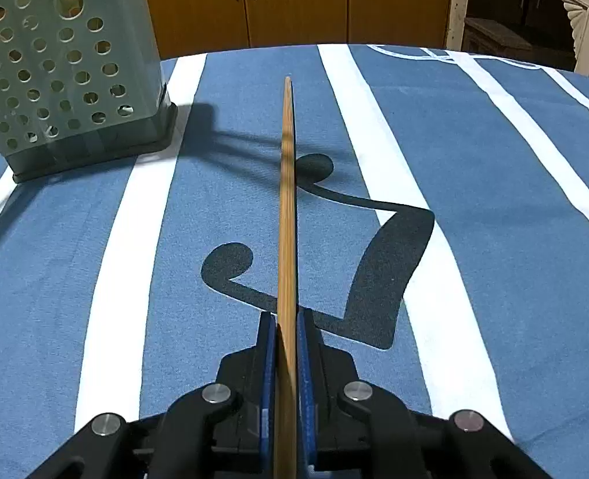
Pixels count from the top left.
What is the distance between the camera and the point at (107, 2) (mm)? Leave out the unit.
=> 128
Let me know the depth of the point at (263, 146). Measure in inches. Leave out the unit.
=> 7.9
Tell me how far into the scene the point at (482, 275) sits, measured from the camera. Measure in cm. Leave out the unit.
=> 14.0
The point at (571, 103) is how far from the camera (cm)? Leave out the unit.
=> 25.2
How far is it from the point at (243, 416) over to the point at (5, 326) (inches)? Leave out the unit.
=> 5.6
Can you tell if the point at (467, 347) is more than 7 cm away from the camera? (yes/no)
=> yes
